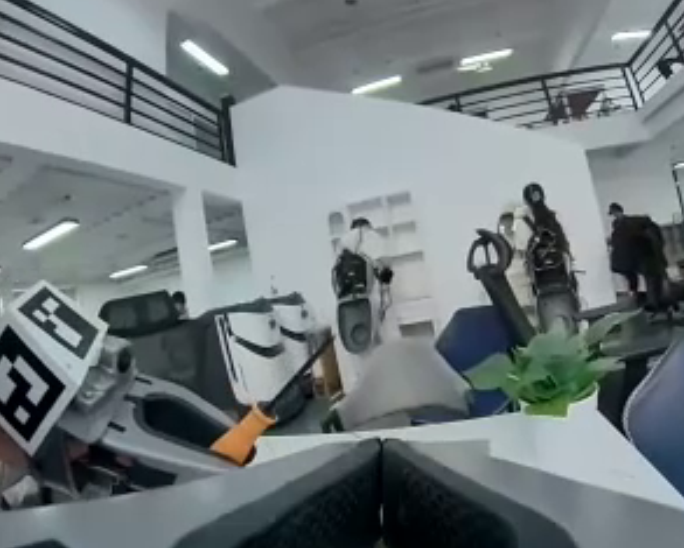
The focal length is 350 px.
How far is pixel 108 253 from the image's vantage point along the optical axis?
18.843 ft

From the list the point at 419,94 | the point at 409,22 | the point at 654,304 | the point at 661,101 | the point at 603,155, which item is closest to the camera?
the point at 654,304

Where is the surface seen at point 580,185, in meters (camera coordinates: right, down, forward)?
(2.329, -0.891, 2.951)

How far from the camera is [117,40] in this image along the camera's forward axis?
299.7cm

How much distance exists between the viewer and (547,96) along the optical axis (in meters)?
4.271

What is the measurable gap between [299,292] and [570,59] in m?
6.676

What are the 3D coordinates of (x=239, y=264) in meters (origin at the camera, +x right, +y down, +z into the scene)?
(-1.692, -0.152, 5.767)

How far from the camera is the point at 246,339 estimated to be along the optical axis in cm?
282.8

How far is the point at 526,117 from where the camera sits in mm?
4481

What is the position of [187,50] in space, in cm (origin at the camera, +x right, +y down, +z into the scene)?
(-249.5, -348.3, 487.0)

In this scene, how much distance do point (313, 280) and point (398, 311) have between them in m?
0.979

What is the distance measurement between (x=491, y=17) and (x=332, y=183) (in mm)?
4931

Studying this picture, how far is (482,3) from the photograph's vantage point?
196.49 inches

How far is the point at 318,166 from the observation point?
382.5 centimetres

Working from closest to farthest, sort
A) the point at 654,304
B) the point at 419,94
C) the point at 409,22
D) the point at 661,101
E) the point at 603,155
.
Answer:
the point at 654,304 → the point at 661,101 → the point at 603,155 → the point at 409,22 → the point at 419,94

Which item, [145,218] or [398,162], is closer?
[398,162]

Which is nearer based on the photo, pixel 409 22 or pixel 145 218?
pixel 145 218

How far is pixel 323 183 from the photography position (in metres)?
3.795

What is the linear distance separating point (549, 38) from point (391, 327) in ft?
22.998

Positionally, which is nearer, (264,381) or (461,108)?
(264,381)

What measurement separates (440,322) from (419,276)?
50.6 centimetres

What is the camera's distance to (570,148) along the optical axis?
9.809 feet

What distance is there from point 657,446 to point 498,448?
0.352 metres
